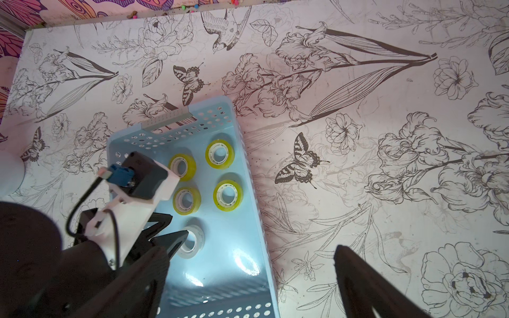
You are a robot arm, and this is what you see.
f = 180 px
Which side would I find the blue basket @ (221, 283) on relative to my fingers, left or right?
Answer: left
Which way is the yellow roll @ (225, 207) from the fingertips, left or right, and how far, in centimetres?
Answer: left 4.2 centimetres
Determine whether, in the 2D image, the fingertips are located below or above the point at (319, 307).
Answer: above
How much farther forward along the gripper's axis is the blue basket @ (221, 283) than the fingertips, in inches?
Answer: 4.5 inches
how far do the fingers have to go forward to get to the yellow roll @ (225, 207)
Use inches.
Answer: 6.5 inches
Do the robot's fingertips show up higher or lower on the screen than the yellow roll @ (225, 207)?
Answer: lower
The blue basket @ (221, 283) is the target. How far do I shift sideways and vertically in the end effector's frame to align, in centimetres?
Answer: left 4.8 centimetres; down 21.8 centimetres
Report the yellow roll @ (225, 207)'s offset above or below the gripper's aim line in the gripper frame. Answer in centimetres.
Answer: down 11.3 centimetres
